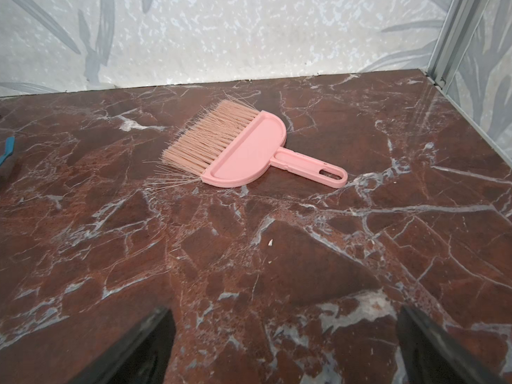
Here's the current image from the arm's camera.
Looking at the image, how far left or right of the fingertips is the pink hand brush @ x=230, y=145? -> 6.3 centimeters to the left
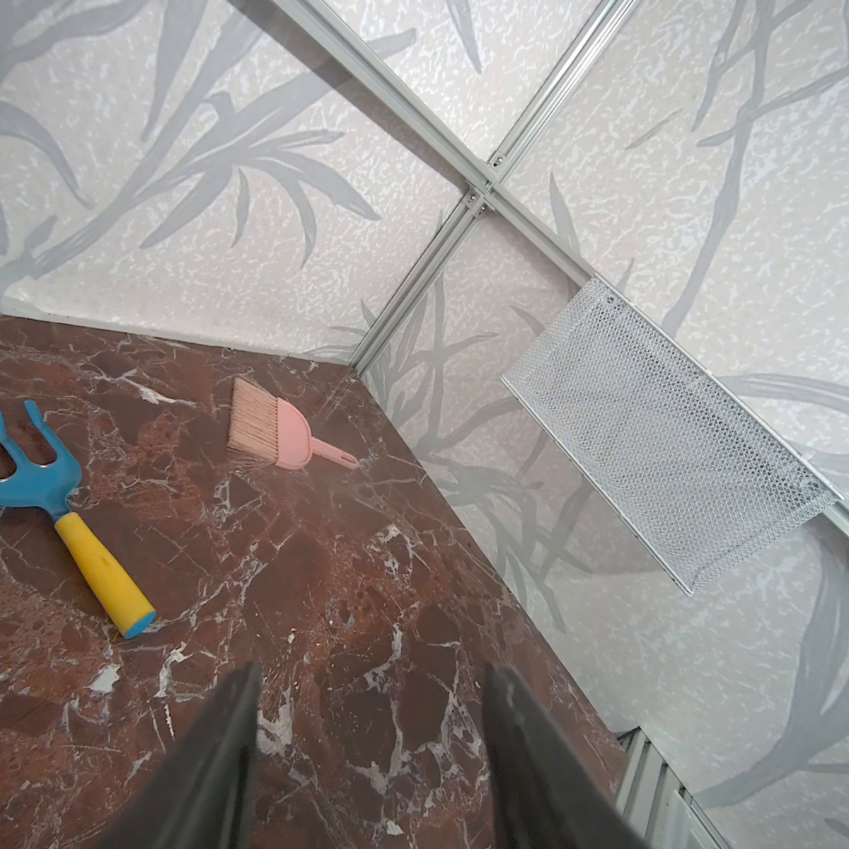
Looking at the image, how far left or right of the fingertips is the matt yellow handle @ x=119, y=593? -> 18.4 centimeters to the left
